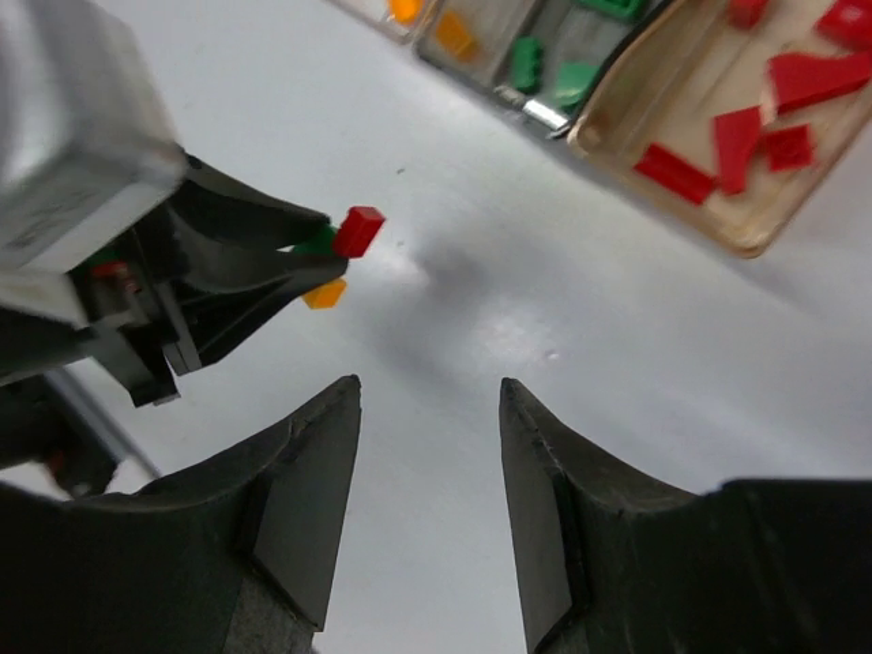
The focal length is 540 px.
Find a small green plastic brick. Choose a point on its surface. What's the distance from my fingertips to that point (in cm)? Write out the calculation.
Where the fingertips would meet: at (427, 390), depth ≈ 14.9 cm
Small green plastic brick: at (527, 47), depth ≈ 25.8 cm
Forward = object depth - fingertip depth = 25.8 - 14.9 = 10.9 cm
Right of the fingertips ≈ 4.5 cm
Down from the fingertips ≈ -15.3 cm
Distance = sqrt(forward^2 + right^2 + down^2) = sqrt(10.9^2 + 4.5^2 + (-15.3)^2) = 19.3 cm
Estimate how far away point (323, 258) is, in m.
0.244
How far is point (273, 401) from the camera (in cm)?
37.1
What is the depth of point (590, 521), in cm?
6.1
